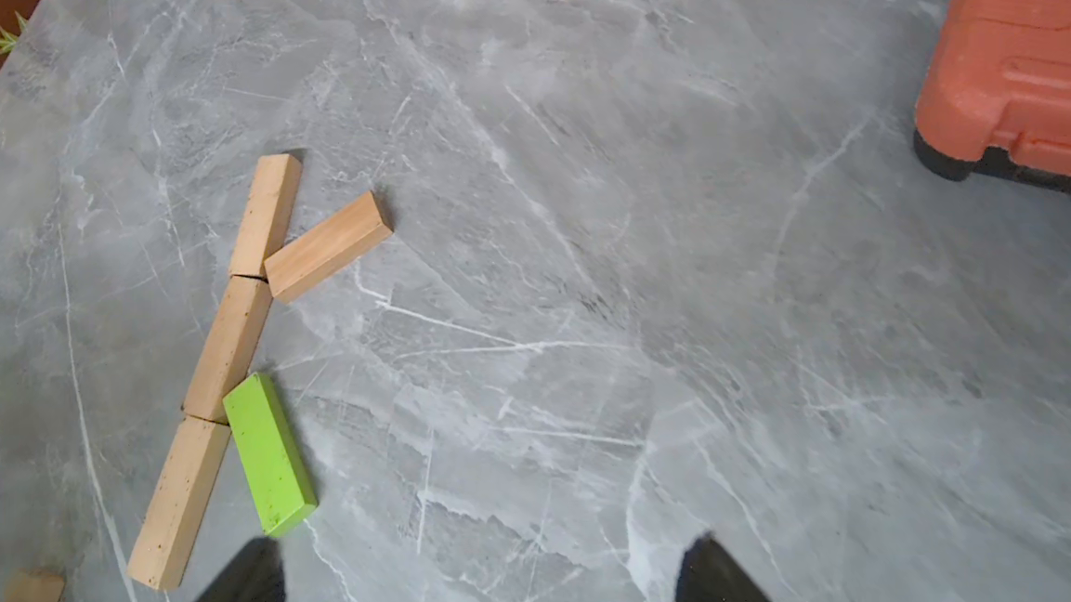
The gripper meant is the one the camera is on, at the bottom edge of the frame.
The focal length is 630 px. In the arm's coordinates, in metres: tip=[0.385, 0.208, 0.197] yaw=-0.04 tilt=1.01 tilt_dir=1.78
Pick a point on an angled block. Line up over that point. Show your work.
Angled block: pixel (329, 244)
Spot straight below the gripper: (649, 578)
Offset right in the image ≈ -0.155 m
Offset up in the image ≈ 0.155 m
Image right, in the arm's axes = (cos(yaw), sin(yaw)) = (cos(-0.04), sin(-0.04)) = (0.999, -0.040)
Image up, in the arm's axes = (-sin(yaw), cos(yaw)) = (0.040, 0.999)
Move = offset right × image right + offset up × image up = -0.155 × (0.999, -0.040) + 0.155 × (0.040, 0.999) = (-0.149, 0.161) m
New position = tip + move = (0.385, 0.208) + (-0.149, 0.161) = (0.236, 0.369) m
Distance to move = √((-0.149)² + 0.161²) = 0.219 m
Lined up before the move (within 0.02 m)? 0.219 ≥ 0.02, so no
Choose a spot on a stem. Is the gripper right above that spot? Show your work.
Stem: pixel (230, 346)
Spot straight below the gripper: (649, 578)
Offset right in the image ≈ -0.213 m
Offset up in the image ≈ 0.106 m
Image right, in the arm's axes = (cos(yaw), sin(yaw)) = (cos(-0.04), sin(-0.04)) = (0.999, -0.040)
Image up, in the arm's axes = (-sin(yaw), cos(yaw)) = (0.040, 0.999)
Move = offset right × image right + offset up × image up = -0.213 × (0.999, -0.040) + 0.106 × (0.040, 0.999) = (-0.209, 0.114) m
New position = tip + move = (0.385, 0.208) + (-0.209, 0.114) = (0.176, 0.322) m
Distance to move = √((-0.209)² + 0.114²) = 0.238 m
Lined up (within 0.02 m)? 0.238 ≥ 0.02, so no
